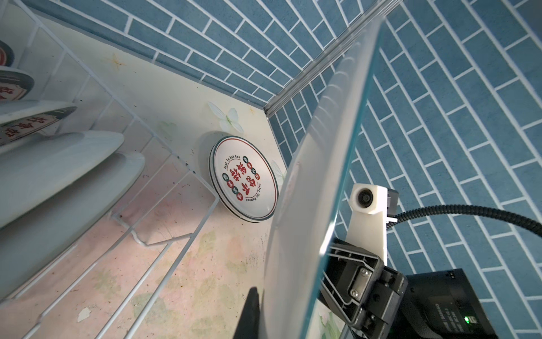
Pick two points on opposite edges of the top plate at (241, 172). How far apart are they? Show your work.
True size ≈ 19.5 cm
Edges: (220, 139), (267, 218)
Size in the image = √((267 - 220)² + (218 - 139)²) = 92 px
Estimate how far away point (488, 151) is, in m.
0.428
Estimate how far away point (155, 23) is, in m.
0.376
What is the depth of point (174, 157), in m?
0.358
